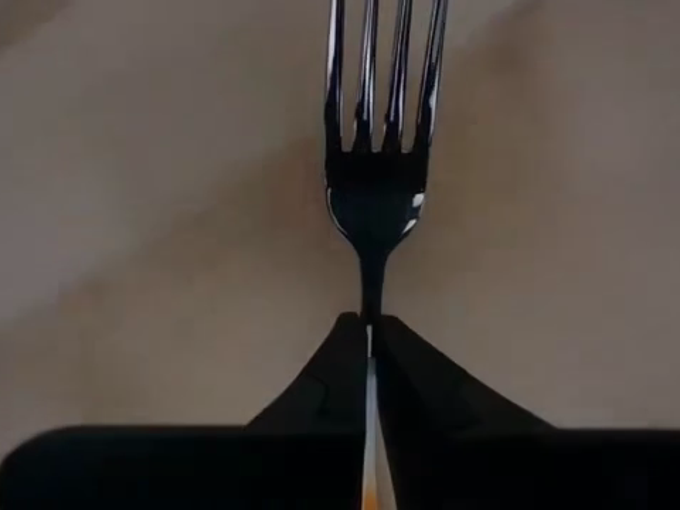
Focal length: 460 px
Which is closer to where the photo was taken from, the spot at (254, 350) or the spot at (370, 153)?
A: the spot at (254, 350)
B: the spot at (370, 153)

B

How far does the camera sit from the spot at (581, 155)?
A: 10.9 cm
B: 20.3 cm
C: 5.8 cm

A

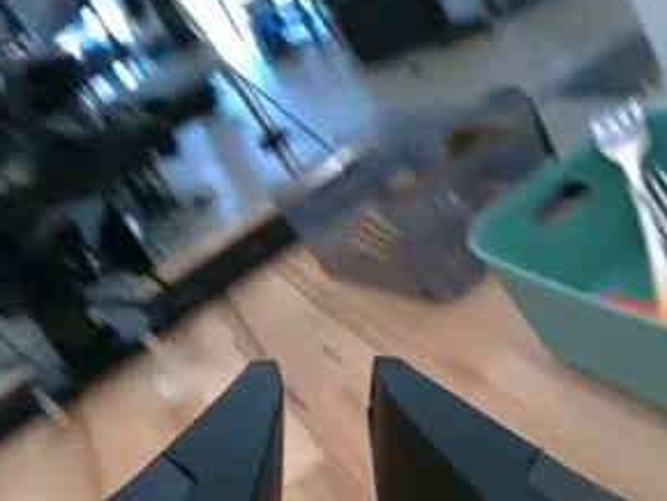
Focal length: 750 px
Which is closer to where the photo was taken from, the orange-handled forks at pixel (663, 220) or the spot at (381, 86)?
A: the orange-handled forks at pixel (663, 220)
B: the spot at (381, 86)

A

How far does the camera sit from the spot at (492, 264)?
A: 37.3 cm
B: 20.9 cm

A

